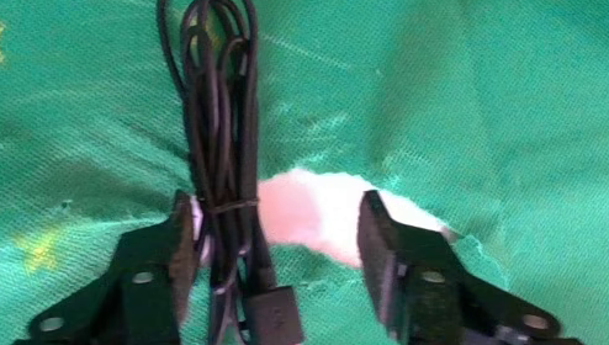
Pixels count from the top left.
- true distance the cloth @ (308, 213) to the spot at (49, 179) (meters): 0.081
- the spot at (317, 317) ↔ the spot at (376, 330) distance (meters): 0.021
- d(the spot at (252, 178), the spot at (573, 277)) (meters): 0.121
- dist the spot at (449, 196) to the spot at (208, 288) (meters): 0.086
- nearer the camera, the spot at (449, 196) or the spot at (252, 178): spot at (252, 178)
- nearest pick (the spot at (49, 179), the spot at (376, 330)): spot at (49, 179)
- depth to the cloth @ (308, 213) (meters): 0.175
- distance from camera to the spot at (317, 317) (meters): 0.174
